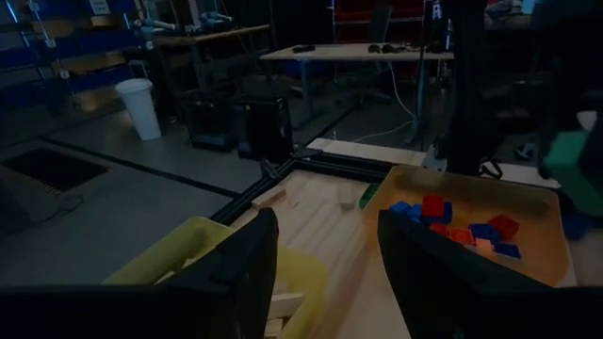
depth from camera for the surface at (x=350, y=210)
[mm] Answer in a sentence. The distance between the lens and the surface at (x=350, y=210) is 591 millimetres.
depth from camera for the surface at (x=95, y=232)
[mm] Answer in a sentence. The distance between the lens and the surface at (x=95, y=232) is 2043 millimetres.
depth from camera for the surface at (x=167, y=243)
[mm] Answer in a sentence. The distance between the lens and the surface at (x=167, y=243) is 466 millimetres.
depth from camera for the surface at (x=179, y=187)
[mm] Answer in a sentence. The distance between the lens and the surface at (x=179, y=187) is 2460 millimetres.
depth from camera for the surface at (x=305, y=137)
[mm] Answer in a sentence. The distance between the lens and the surface at (x=305, y=137) is 3075 millimetres.
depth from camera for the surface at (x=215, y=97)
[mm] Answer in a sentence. The distance between the lens and the surface at (x=215, y=97) is 2840 millimetres.
